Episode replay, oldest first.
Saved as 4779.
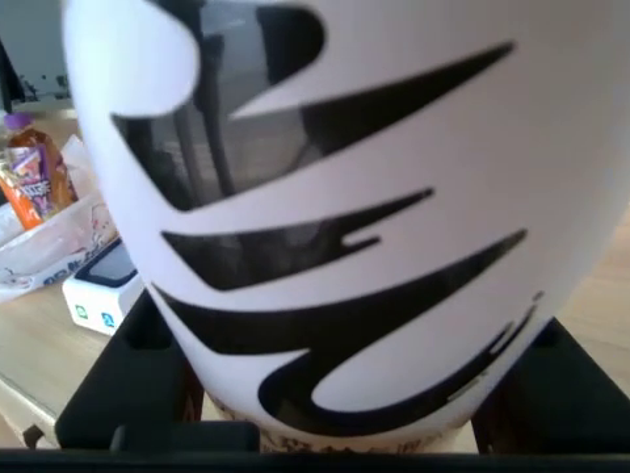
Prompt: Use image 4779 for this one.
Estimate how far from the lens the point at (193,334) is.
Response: In camera coordinates, the point at (193,334) has a depth of 68 mm.

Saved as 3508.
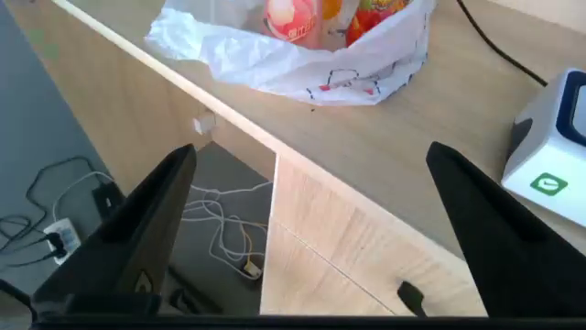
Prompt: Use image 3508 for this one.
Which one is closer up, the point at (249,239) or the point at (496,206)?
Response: Looking at the point at (249,239) and the point at (496,206), the camera sits closer to the point at (496,206).

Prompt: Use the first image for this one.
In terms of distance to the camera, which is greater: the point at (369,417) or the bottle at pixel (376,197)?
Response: Between the point at (369,417) and the bottle at pixel (376,197), the one lying at greater depth is the point at (369,417).

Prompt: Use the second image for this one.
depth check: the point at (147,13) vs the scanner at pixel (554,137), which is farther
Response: Seen from the camera, of the point at (147,13) and the scanner at pixel (554,137) the further one is the point at (147,13).

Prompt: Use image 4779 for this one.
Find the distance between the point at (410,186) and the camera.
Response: From where the picture was taken, the point at (410,186) is about 48 mm away.

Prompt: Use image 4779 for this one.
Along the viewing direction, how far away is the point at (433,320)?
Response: The z-distance from the camera to the point at (433,320) is 59 mm.

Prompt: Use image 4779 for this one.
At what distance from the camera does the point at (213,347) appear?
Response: The distance from the camera to the point at (213,347) is 67 mm.

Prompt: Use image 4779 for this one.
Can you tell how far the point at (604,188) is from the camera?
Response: The camera depth at the point at (604,188) is 54 mm.

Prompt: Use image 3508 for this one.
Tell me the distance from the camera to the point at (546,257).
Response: From the look of it, the point at (546,257) is 73 mm from the camera.

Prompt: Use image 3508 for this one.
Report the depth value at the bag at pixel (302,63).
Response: The bag at pixel (302,63) sits 241 mm from the camera.

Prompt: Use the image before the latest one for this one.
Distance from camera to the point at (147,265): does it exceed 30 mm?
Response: yes

